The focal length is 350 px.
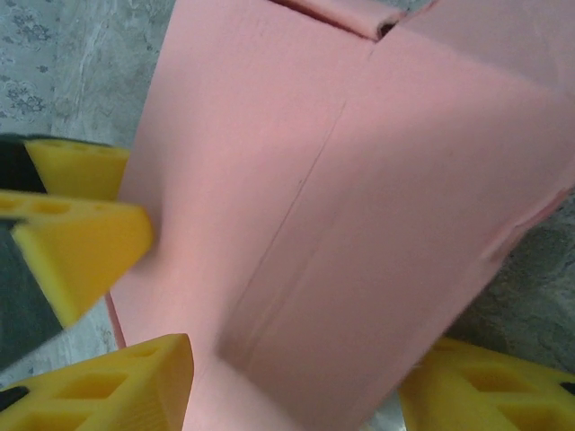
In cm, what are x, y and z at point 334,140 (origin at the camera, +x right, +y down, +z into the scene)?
(1.1, -1.7, 8.1)

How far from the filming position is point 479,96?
6.3 cm

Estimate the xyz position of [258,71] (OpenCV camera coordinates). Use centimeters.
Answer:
(-0.8, -4.0, 9.7)

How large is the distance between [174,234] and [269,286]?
0.05 metres

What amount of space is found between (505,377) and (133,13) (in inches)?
13.58

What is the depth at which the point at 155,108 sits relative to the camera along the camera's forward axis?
0.14 meters

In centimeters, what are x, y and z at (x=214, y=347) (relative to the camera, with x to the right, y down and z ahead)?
(-2.3, 4.0, 10.8)

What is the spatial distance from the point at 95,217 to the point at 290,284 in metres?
0.07

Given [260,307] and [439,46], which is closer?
[439,46]

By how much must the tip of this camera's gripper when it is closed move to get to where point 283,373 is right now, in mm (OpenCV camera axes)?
(-2, 4, -5)

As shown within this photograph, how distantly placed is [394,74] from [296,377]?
0.07 meters

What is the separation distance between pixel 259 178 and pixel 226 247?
0.078 feet

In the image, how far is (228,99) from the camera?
10.5 cm

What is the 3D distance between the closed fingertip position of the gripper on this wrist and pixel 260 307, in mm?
14

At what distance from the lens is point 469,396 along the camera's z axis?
0.196 ft

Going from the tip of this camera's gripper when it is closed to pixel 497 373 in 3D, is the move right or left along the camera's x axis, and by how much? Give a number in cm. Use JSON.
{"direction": "right", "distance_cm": 4.2}

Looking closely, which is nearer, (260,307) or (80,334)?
(260,307)

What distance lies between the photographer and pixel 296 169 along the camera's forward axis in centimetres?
8.8

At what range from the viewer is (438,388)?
0.222 ft

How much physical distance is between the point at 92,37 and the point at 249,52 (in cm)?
38.1

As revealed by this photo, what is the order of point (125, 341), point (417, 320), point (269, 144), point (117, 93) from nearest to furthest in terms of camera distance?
point (417, 320), point (269, 144), point (125, 341), point (117, 93)

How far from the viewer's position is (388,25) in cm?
7.4

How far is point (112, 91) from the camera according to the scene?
0.32 m

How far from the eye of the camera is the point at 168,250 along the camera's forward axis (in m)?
0.13

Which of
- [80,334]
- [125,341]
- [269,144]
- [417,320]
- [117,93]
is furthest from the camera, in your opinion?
[80,334]

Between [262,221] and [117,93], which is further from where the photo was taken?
[117,93]

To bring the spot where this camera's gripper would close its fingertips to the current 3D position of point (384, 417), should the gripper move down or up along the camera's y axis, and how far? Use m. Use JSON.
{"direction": "down", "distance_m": 0.026}
